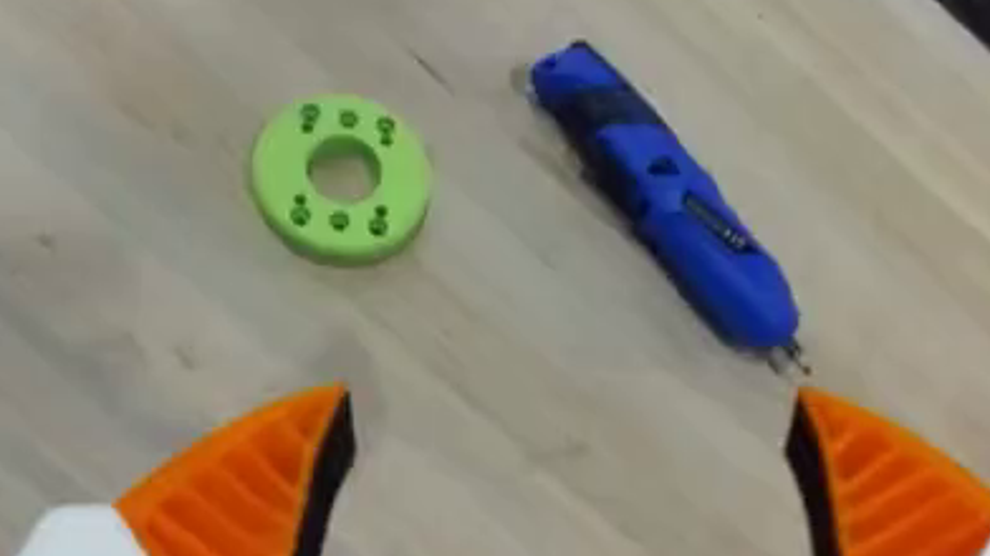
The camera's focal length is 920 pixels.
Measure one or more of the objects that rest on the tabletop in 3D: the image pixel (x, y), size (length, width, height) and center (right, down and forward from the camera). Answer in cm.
green plastic ring: [375, 228]; [8.8, 8.8, 2.0]; [-7.8, -4.7, 49.2] cm
blue utility knife: [627, 150]; [21.1, 4.4, 4.4]; [9.4, -3.6, 51.7] cm

